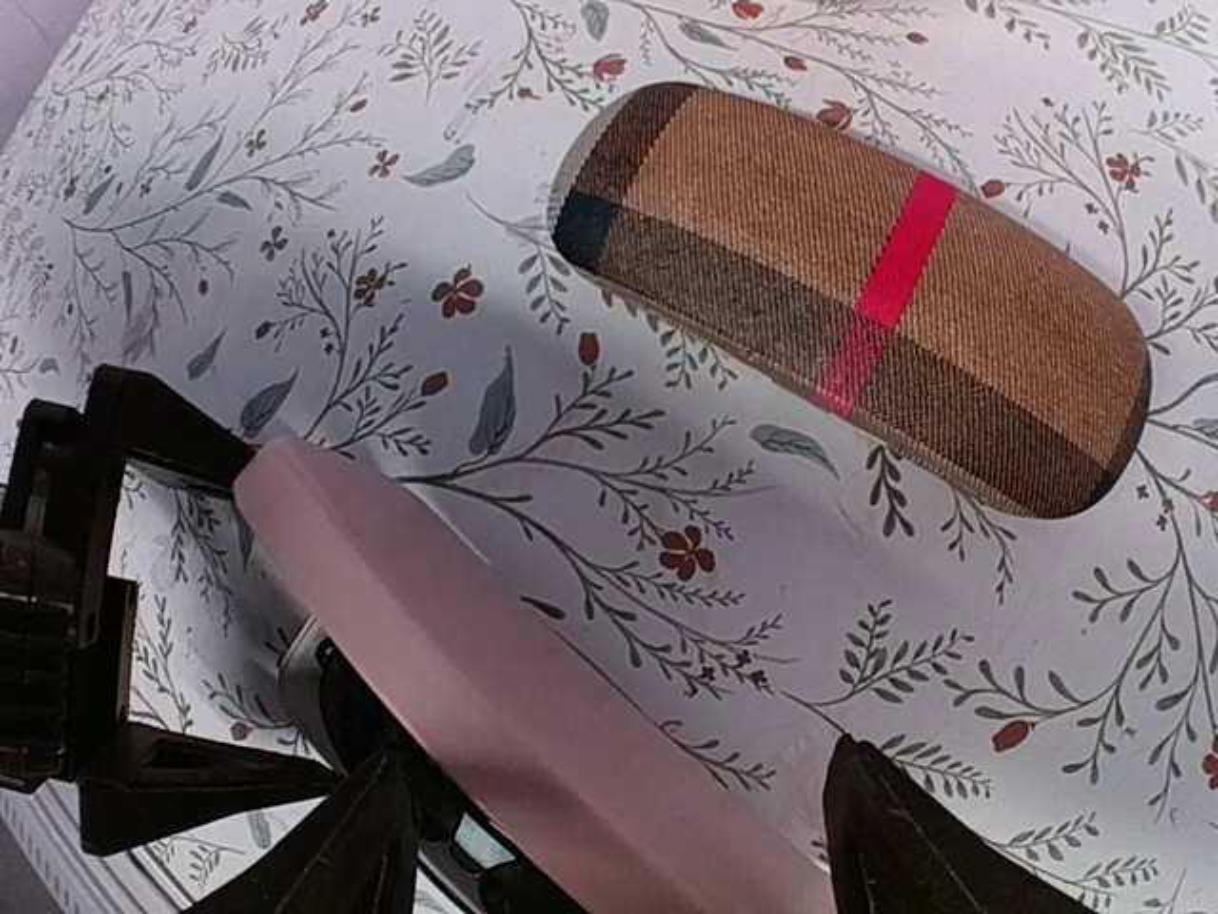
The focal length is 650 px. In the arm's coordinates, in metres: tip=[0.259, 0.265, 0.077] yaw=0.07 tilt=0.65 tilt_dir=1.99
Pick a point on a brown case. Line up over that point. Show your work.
Brown case: at (840, 267)
Where the gripper would land: (620, 785)
Error right in the picture: about 0.042 m
Error up in the picture: about 0.095 m
Picture right, in the arm's axes = (cos(yaw), sin(yaw)) = (cos(0.07), sin(0.07)) = (0.998, 0.070)
Picture up, in the arm's axes = (-sin(yaw), cos(yaw)) = (-0.070, 0.998)
Move = error right * picture right + error up * picture up = 0.042 * (0.998, 0.070) + 0.095 * (-0.070, 0.998) = (0.035, 0.098) m
Goal = tip + move = (0.259, 0.265) + (0.035, 0.098) = (0.294, 0.363) m
Length of the move = sqrt(0.035^2 + 0.098^2) = 0.104 m
Already lined up (within 0.02 m)? 0.104 >= 0.02, so no
